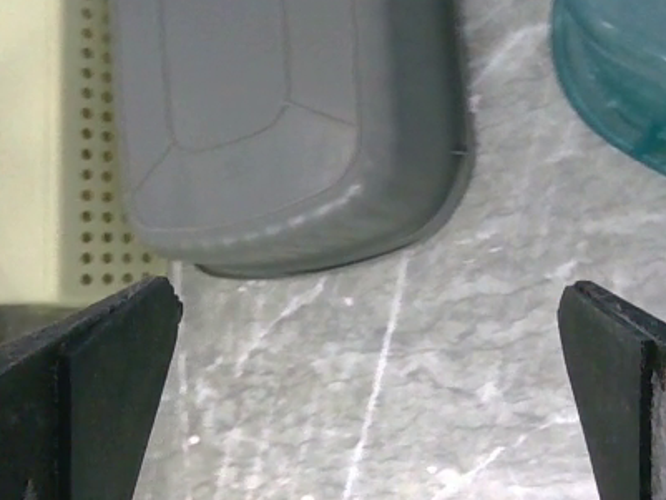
Prompt: How far away does the point at (x=103, y=163) sit from the point where this was shot?
a: 483mm b: 822mm c: 284mm d: 1400mm
Response: a

Prompt: How much more distant from the viewpoint is the point at (x=178, y=286) than the point at (x=328, y=386)?
a: 92mm b: 149mm c: 35mm d: 57mm
Response: a

Prompt: Work out which of the point at (x=40, y=291) and the point at (x=570, y=30) is closer to the camera.
a: the point at (x=40, y=291) b: the point at (x=570, y=30)
Response: b

Prompt: how far away is the point at (x=376, y=220) from the camera in this shot
a: 347mm b: 562mm
Response: a

Prompt: Find the real distance, not the image one, between the point at (x=570, y=30) and the point at (x=178, y=286).
a: 336mm b: 655mm
Response: a

Prompt: I'd like the distance from the camera to the point at (x=572, y=402).
a: 190mm b: 317mm c: 114mm d: 529mm
Response: b

